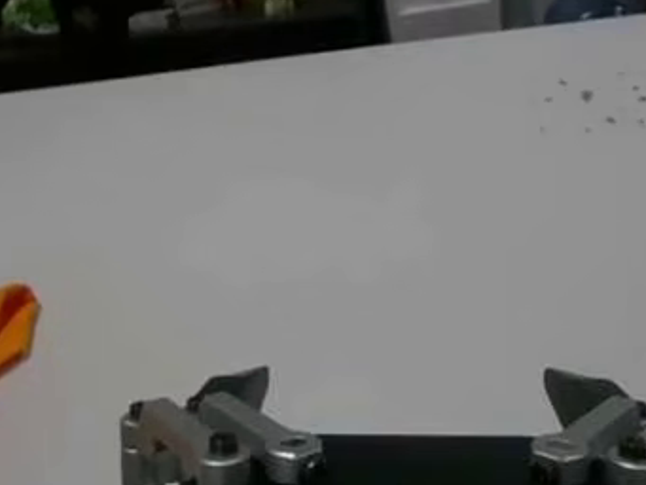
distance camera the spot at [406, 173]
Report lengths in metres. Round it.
about 0.44 metres
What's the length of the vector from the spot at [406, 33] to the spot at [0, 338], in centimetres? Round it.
about 145 centimetres
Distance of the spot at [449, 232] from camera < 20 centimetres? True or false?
false
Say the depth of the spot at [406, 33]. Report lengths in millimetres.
about 1629 millimetres
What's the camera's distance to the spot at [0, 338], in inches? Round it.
about 15 inches
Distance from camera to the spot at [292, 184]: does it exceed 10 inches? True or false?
true
